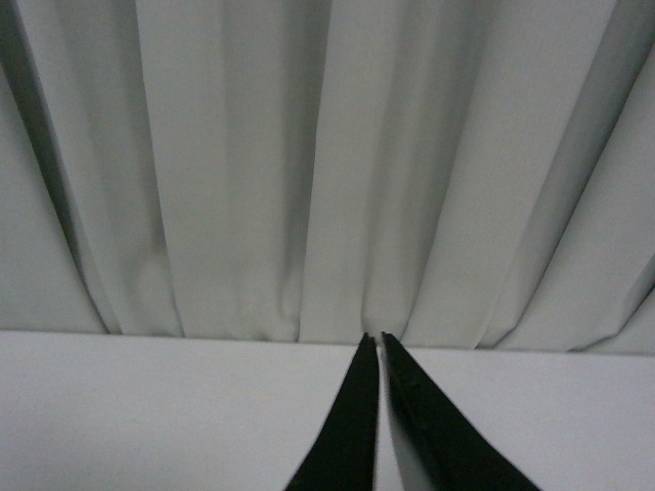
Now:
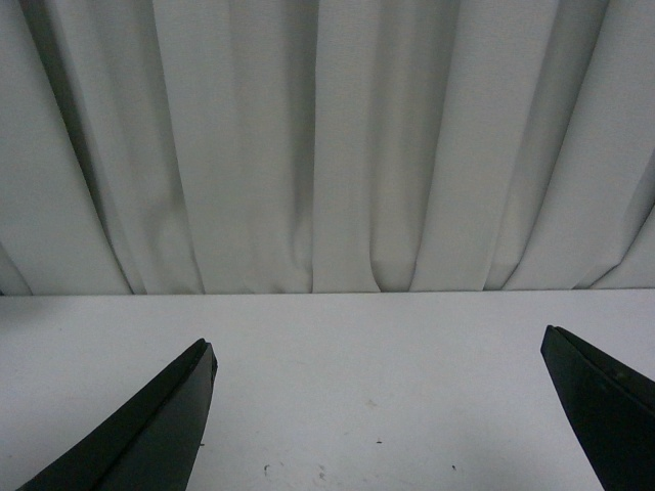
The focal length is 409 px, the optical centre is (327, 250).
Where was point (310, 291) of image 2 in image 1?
[296, 340]
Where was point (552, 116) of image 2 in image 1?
[563, 190]
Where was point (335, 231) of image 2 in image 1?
[326, 288]
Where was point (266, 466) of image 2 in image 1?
out of view
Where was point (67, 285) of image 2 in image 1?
[34, 320]
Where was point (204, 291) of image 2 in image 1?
[184, 334]
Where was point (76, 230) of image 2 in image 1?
[46, 268]
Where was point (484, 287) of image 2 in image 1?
[477, 346]
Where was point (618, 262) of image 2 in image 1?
[615, 333]
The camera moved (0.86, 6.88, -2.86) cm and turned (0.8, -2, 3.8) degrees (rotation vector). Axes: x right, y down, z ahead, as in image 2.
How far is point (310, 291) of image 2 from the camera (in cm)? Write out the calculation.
Match in image 1: (296, 340)
Lens distortion: small
With the camera's turn undone = (296, 340) rotated by (-0.8, 2, -3.8) degrees = (316, 347)
Parallax in y = 347 - 291 = 56 px
Pixels from centre = 347 - 250 = 97 px
Depth = (focal length · move down - pixels from centre · move ahead) / parallax = (409 · 6.88 - 97 · (-2.86)) / 56 = (2813.92 - (-277.42)) / 56 = 3091.34 / 56 = 55.2 cm
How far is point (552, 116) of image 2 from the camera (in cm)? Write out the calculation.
Match in image 1: (563, 190)
Lens distortion: small
With the camera's turn undone = (563, 190) rotated by (-0.8, 2, -3.8) degrees = (577, 178)
Parallax in y = 178 - 116 = 62 px
Pixels from centre = 178 - 250 = -72 px
Depth = (focal length · move down - pixels from centre · move ahead) / parallax = (409 · 6.88 - (-72) · (-2.86)) / 62 = (2813.92 - 205.92) / 62 = 2608 / 62 = 42.1 cm
